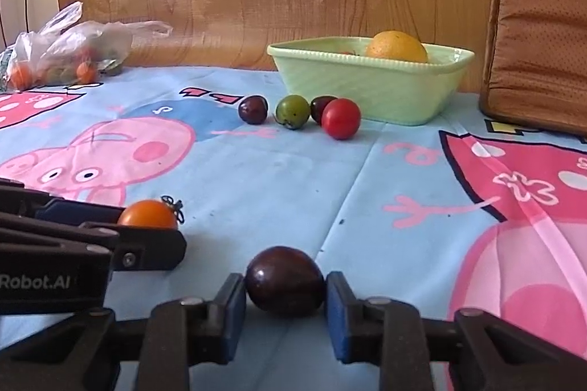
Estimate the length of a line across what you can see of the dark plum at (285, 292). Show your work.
Real size ≈ 2.4 cm
Edge pixels: (285, 246), (285, 318)
Apparent size = 318 − 246 = 72 px
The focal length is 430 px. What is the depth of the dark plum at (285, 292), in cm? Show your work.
Distance = focal length × real size / apparent size = 430 × 2.4 / 72 = 14.3 cm
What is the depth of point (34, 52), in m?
0.51
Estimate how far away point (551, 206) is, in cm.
20.6
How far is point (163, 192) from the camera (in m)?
0.24
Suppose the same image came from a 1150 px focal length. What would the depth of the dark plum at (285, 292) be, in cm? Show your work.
Distance = focal length × real size / apparent size = 1150 × 2.4 / 72 = 38.3 cm
